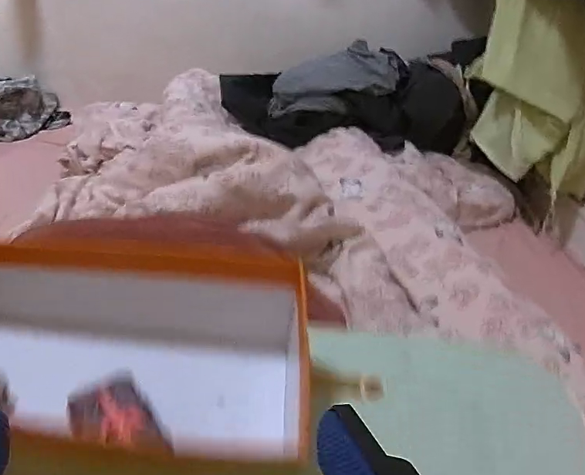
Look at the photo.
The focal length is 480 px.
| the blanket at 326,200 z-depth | 0.620 m. |
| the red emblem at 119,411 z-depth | 0.214 m. |
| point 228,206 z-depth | 0.591 m. |
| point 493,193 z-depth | 1.011 m. |
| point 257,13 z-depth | 1.272 m. |
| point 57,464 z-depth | 0.162 m. |
